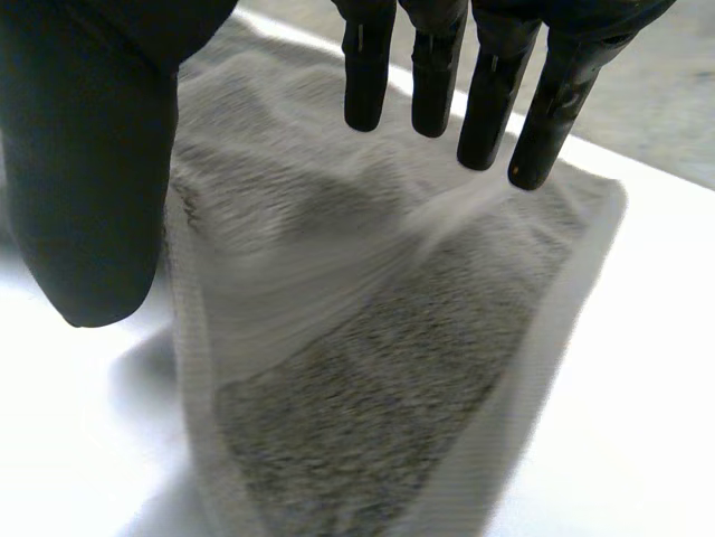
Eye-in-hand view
Please tell me whether pixel (608, 144) or pixel (692, 29) is farther from the camera. Tell me briefly. -> Pixel (608, 144), by depth.
Check: pixel (679, 186) nearer than 26 cm to camera? -> No.
need distance pixel (608, 144) to pixel (692, 29)
[cm] Tell me briefly. -> About 13.8 cm.
